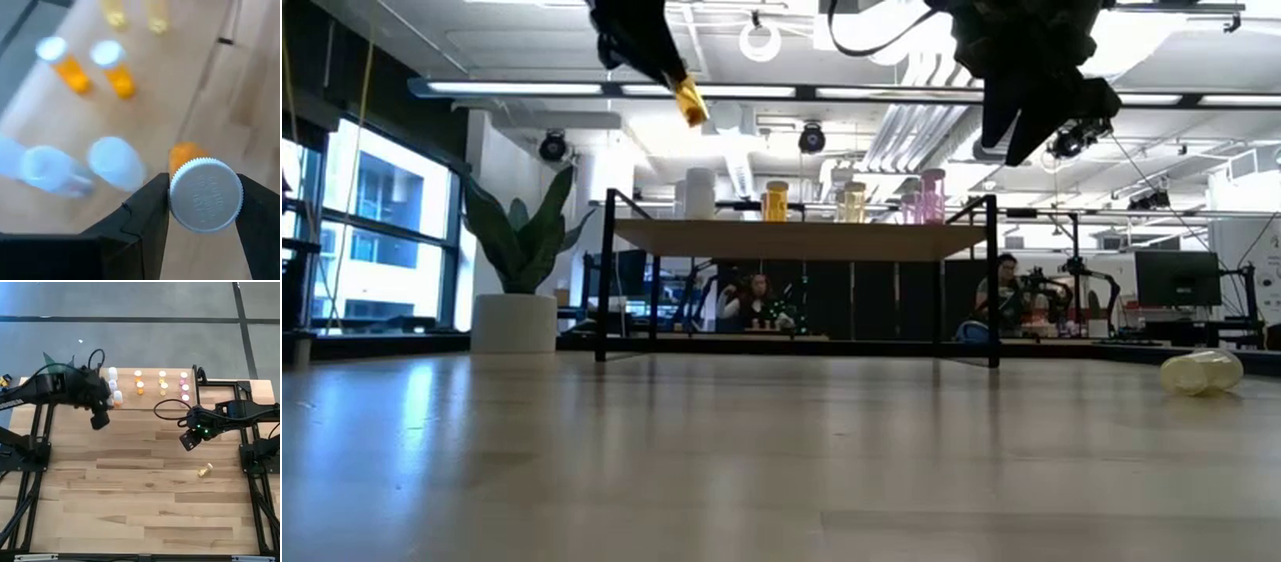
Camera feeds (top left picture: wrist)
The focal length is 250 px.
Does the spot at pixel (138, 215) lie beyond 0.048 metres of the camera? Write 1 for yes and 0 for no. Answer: 1
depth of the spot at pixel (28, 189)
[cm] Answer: 26.6 centimetres
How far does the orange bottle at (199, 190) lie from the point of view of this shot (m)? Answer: 0.087 metres
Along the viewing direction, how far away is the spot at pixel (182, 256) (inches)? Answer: 13.6 inches
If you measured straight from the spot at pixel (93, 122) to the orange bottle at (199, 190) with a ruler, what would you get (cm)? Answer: 20.6 centimetres
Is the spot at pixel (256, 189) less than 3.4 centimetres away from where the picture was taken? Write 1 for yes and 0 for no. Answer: 0
